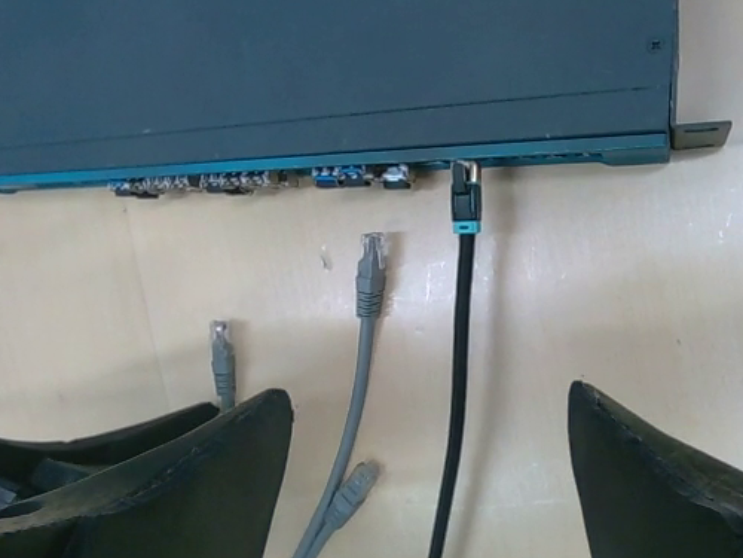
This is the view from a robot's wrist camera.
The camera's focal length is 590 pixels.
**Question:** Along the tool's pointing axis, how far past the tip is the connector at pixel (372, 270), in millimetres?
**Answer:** 123 millimetres

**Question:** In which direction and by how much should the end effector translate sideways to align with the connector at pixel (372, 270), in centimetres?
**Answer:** left 3.1 centimetres

